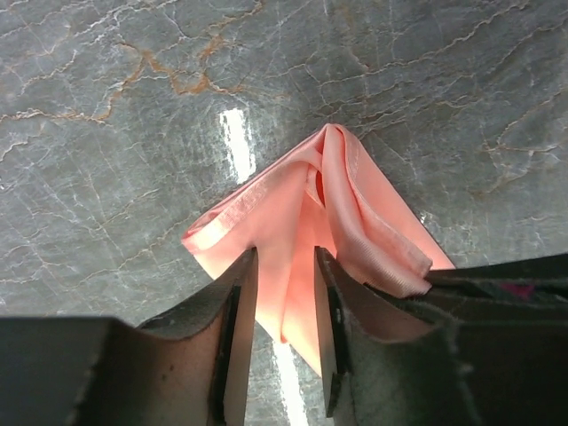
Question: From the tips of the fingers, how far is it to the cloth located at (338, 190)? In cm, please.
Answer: The cloth located at (338, 190) sits 4.0 centimetres from the gripper's fingertips.

